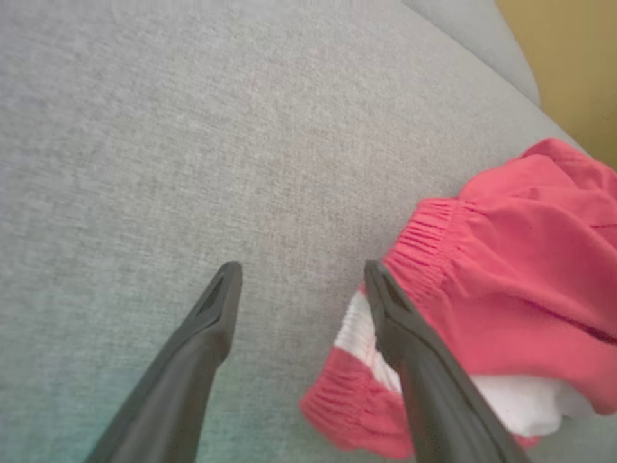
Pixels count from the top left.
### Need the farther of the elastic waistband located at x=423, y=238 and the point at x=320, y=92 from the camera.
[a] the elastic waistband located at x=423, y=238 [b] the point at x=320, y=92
b

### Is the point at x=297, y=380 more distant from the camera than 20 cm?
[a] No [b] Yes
a

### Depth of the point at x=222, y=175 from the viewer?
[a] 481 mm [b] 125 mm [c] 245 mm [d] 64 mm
b

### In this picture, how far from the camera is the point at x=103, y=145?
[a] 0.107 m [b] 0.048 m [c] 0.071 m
a

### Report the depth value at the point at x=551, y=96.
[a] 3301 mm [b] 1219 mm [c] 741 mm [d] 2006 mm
c

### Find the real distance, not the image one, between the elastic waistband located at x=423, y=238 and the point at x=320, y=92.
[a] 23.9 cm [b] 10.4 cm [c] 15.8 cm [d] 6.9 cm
b

